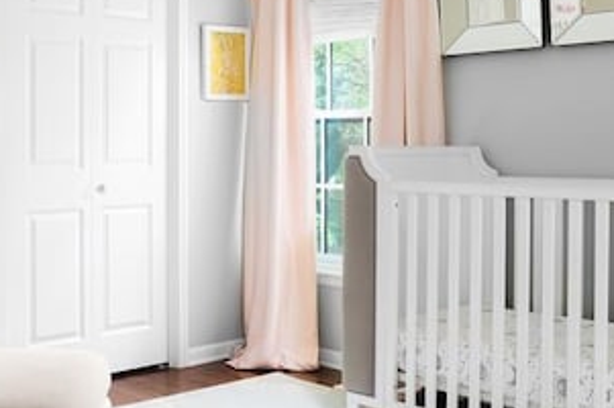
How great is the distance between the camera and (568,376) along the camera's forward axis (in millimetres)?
2871

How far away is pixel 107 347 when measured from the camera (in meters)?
4.23

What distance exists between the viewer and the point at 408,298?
3268mm

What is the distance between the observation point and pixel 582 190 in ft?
9.28

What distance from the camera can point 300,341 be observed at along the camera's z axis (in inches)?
175

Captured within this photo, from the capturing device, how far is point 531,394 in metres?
2.98

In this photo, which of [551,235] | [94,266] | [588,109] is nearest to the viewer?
[551,235]

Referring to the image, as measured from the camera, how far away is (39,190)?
12.8 ft

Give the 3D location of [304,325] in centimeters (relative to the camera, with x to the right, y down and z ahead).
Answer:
(-2, 58, 447)

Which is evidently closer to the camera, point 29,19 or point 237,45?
point 29,19

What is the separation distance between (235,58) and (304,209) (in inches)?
33.4

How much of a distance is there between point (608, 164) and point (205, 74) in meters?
1.94

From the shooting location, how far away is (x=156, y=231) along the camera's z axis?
442cm

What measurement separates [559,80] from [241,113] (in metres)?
1.68

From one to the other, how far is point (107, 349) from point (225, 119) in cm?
128

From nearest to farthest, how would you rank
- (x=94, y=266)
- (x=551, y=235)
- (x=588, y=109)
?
(x=551, y=235) → (x=588, y=109) → (x=94, y=266)

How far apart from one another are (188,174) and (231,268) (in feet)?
1.86

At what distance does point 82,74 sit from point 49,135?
1.07 feet

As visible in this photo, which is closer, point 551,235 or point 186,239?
point 551,235

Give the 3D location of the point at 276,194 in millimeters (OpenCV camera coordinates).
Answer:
(-151, -46, 4448)

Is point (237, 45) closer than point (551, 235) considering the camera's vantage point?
No

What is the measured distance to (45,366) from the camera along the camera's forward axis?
8.27ft

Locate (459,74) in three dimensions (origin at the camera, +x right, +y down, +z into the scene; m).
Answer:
(0.63, -0.54, 3.91)
